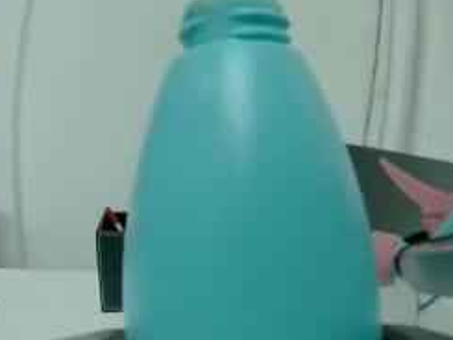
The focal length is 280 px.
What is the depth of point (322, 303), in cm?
6.6
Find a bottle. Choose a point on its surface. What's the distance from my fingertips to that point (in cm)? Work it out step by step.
Where the fingertips would meet: at (264, 319), depth: about 11.0 cm
Bottle: at (252, 276), depth: about 6.5 cm
Forward = object depth - fingertip depth = 6.5 - 11.0 = -4.5 cm
Right of the fingertips: about -0.6 cm
Down from the fingertips: about -3.3 cm
Distance = sqrt(forward^2 + right^2 + down^2) = sqrt((-4.5)^2 + (-0.6)^2 + (-3.3)^2) = 5.6 cm
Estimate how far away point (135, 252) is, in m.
0.078
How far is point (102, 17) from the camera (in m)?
0.501
